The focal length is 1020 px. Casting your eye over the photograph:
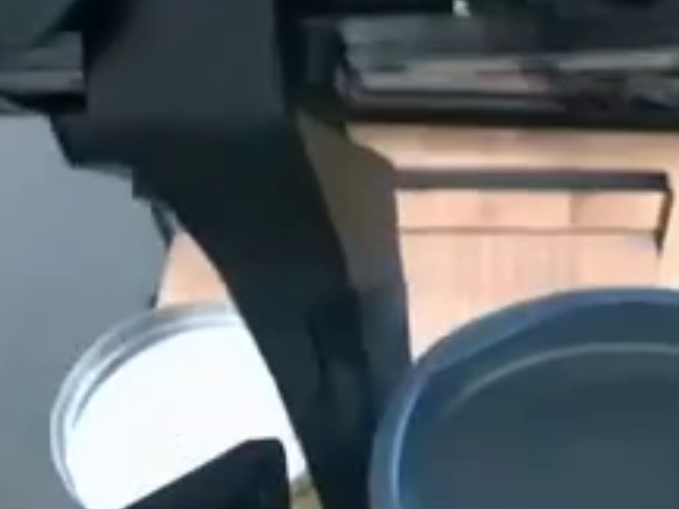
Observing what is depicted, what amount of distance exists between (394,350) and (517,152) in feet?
1.75

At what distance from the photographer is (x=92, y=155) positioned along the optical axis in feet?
0.38

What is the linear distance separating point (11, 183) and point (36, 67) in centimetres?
189.2

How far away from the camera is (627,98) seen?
64.8 centimetres

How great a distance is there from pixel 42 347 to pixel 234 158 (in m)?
1.62

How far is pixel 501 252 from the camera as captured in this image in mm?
593

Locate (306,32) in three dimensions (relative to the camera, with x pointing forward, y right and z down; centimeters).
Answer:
(11.5, -0.3, -2.4)

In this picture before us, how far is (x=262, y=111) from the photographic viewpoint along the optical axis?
0.11 metres

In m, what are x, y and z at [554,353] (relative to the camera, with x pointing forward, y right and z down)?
(0.123, 0.027, 0.012)

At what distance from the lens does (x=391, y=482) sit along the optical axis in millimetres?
108

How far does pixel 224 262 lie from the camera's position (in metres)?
0.12

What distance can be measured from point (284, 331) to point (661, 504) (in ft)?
0.16

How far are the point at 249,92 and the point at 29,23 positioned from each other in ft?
0.07

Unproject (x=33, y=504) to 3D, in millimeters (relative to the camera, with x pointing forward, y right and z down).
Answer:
(1483, -412, 347)

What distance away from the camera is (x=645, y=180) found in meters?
0.62

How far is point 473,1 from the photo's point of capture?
116mm

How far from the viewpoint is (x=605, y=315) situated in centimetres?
12.2
